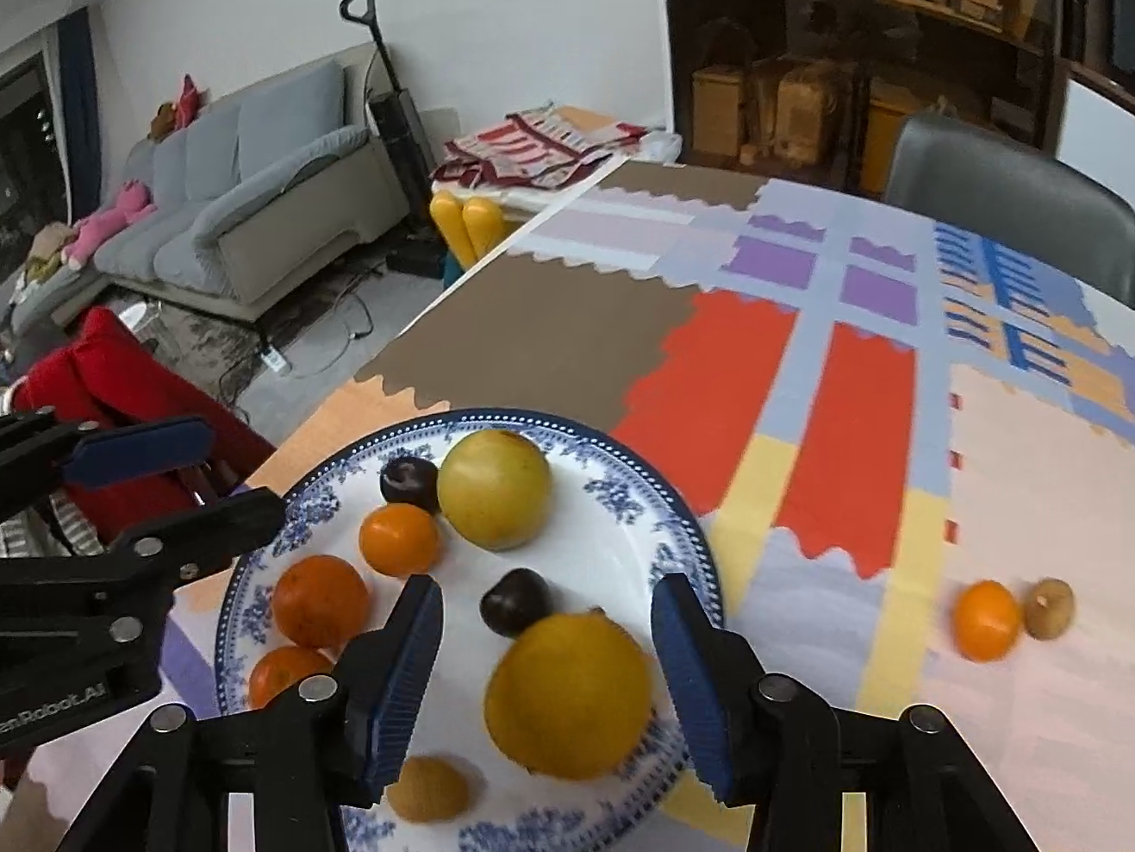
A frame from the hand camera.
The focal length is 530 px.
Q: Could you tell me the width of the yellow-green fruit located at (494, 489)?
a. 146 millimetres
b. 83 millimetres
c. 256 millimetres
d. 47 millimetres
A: d
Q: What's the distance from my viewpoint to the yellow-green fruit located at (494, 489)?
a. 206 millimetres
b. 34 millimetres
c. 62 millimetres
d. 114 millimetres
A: a
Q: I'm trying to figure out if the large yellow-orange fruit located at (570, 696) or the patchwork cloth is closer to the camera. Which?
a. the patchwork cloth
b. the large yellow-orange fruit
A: b
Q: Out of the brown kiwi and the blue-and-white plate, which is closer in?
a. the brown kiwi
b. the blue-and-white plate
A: a
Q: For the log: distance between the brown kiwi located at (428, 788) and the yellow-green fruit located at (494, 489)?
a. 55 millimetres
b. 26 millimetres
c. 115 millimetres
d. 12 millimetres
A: c
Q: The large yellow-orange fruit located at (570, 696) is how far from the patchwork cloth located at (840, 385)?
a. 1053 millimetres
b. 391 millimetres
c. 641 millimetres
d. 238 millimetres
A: d
